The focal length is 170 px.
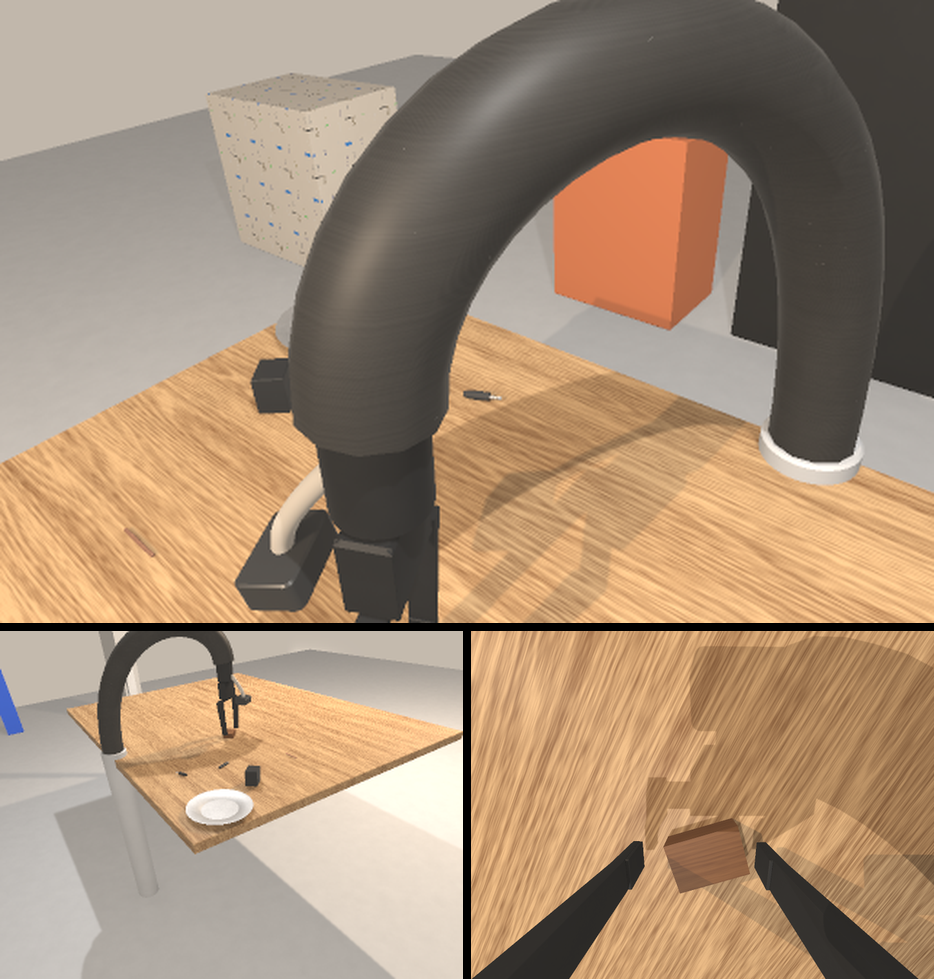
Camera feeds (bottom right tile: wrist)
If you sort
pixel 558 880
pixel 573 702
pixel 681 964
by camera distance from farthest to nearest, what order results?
pixel 681 964 → pixel 558 880 → pixel 573 702

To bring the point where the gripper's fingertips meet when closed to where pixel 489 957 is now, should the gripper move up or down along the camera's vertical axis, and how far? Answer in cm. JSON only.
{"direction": "down", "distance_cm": 10.3}

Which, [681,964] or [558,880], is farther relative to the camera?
[681,964]

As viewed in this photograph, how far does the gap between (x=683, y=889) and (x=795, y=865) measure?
97 millimetres

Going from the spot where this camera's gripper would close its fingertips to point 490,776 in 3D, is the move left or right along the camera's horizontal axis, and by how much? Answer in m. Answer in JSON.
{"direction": "left", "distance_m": 0.153}

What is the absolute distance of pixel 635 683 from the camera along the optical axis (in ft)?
0.373

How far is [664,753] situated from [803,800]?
0.115 m

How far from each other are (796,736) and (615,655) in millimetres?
137

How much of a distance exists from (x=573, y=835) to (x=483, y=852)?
0.238 feet

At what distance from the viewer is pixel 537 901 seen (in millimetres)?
142

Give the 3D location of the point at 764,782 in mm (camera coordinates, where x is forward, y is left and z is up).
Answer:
(129, -48, 18)

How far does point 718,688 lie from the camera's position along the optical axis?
11.6cm

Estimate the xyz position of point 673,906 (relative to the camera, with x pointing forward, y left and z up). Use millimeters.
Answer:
(148, 25, -89)

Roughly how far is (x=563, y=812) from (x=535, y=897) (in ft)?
0.267

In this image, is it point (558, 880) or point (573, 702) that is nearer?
point (573, 702)

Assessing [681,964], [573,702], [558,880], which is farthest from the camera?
[681,964]

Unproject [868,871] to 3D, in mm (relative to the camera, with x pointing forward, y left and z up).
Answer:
(148, -147, -59)

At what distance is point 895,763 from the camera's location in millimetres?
130

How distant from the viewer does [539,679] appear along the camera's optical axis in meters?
0.111

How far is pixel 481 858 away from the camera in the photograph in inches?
5.26

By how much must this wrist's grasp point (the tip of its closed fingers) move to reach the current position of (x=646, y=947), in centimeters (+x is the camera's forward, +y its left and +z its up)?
(3.5, 5.0, -9.6)

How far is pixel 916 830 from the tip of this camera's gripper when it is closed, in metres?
0.186

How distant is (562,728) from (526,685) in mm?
33

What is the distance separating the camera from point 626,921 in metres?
0.149

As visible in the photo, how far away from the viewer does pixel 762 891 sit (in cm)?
14.8

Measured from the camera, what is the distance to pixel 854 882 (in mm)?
149
